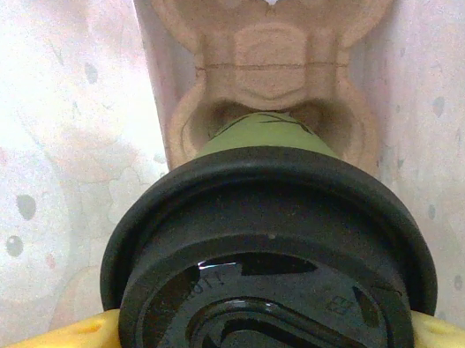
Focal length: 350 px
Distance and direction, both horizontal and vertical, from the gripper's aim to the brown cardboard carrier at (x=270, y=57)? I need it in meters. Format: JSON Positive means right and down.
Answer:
{"right_m": 0.003, "down_m": -0.062}
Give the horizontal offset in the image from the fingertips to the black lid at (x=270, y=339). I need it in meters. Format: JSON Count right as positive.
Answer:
{"right_m": 0.001}
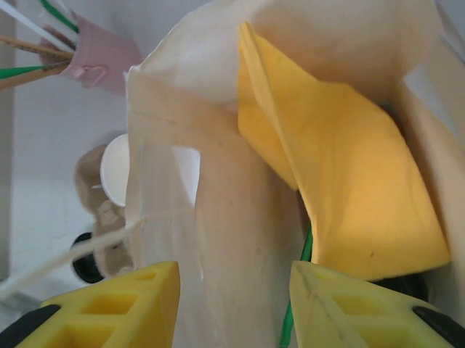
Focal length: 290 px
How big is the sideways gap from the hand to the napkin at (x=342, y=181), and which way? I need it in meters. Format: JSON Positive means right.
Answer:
{"right_m": 0.067}
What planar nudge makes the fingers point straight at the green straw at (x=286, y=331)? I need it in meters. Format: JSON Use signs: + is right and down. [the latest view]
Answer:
{"right_m": 0.041, "down_m": 0.137}
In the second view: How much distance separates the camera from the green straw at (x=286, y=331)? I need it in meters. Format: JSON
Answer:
{"answer_m": 0.222}
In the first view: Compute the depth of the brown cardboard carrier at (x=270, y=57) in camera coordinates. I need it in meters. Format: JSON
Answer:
{"answer_m": 0.164}
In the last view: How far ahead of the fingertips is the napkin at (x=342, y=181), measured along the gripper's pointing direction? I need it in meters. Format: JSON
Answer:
{"answer_m": 0.088}
